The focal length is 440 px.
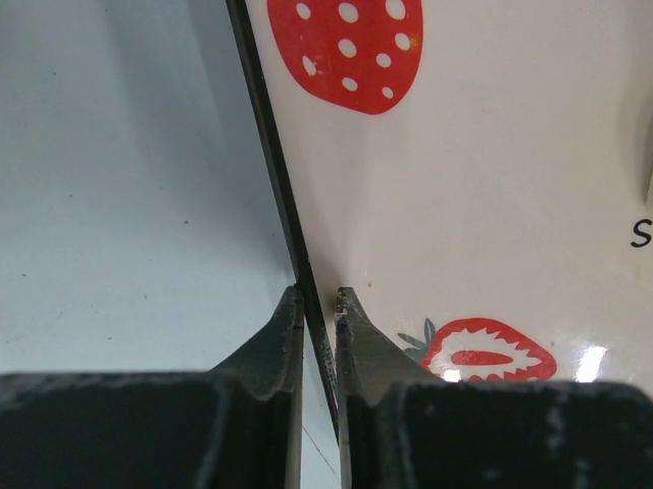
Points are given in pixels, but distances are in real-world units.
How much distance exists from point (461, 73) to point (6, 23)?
0.434 feet

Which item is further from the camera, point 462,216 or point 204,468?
point 462,216

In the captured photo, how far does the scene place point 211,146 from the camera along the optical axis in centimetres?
13.9

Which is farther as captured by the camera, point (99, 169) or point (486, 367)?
point (486, 367)

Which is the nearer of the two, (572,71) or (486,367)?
(572,71)

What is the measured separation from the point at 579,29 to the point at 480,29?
3.2 cm

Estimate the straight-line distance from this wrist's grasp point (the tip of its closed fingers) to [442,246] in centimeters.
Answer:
4.7

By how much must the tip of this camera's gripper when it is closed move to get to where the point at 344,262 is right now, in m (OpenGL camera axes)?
(0.007, 0.013, -0.007)

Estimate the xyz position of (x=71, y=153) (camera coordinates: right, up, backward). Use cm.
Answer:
(-8.0, 2.9, -13.7)

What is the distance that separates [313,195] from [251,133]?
2.8cm

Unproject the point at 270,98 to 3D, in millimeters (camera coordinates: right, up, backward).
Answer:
(-17, 45, -135)

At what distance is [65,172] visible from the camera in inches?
5.46

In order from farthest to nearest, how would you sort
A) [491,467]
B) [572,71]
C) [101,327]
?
[101,327] → [572,71] → [491,467]

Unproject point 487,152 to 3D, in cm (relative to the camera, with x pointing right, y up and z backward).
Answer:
(5.3, 3.1, -14.5)

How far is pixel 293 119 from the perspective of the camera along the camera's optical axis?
137mm

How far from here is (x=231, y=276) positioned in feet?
0.52

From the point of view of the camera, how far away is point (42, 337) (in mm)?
159

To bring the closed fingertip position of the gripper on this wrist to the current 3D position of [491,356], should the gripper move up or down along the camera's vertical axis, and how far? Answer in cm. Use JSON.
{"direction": "down", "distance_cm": 2.6}

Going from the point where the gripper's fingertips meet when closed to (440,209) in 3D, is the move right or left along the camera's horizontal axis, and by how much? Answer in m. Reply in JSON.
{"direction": "right", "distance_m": 0.040}

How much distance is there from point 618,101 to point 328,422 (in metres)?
0.15

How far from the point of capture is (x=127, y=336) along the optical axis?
16.2cm

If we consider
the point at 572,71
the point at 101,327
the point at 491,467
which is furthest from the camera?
the point at 101,327

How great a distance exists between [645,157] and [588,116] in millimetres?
27

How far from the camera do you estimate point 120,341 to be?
0.16 meters

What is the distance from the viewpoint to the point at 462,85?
136mm

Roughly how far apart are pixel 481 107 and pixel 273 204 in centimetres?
7.4

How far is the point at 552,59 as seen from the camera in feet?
0.45
